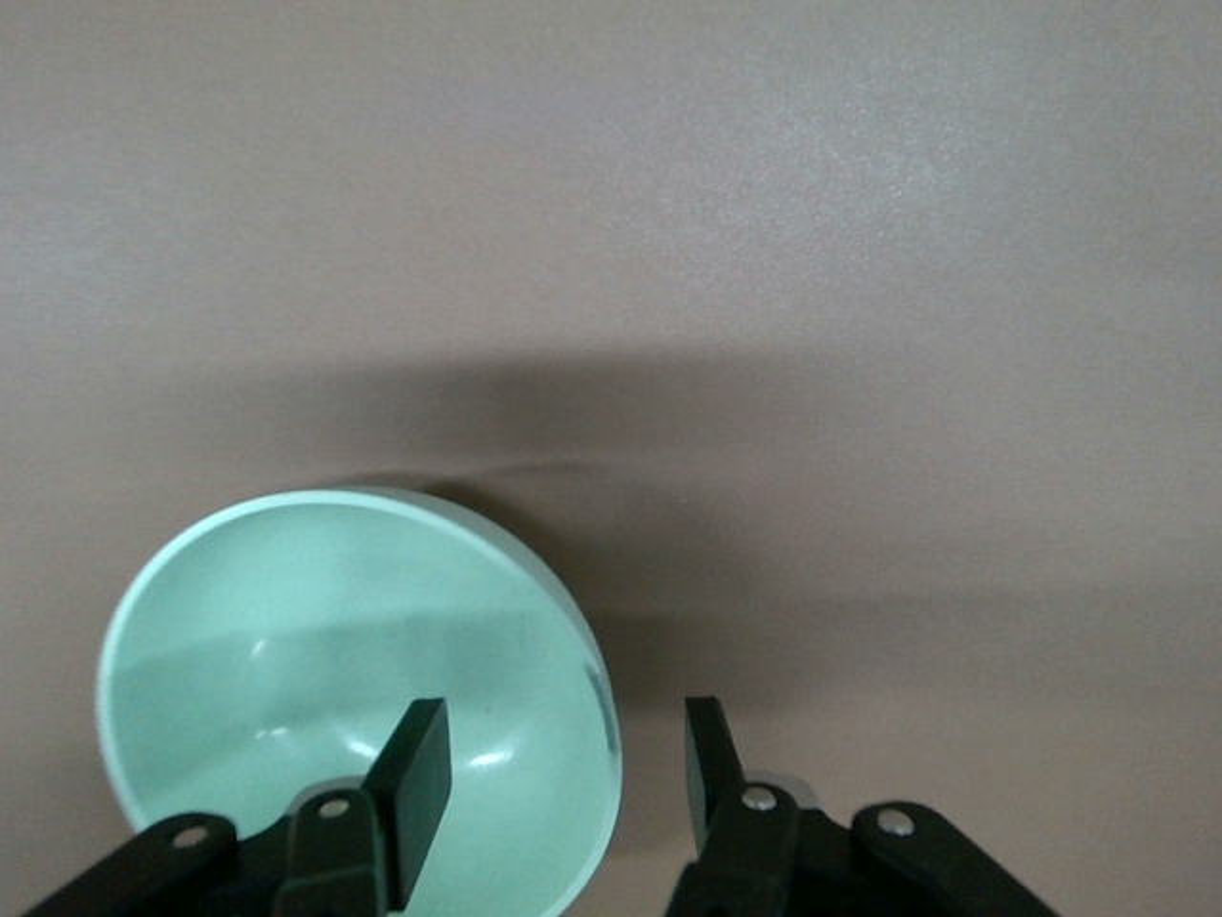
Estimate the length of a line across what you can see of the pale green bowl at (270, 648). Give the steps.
Actual size ≈ 13.4 cm
Edges: (116, 610), (620, 769)
Apparent size = sqrt((620 - 116)^2 + (769 - 610)^2) = 528 px
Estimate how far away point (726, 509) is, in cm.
21.3
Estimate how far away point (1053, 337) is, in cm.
19.3
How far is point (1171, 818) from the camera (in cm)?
22.2
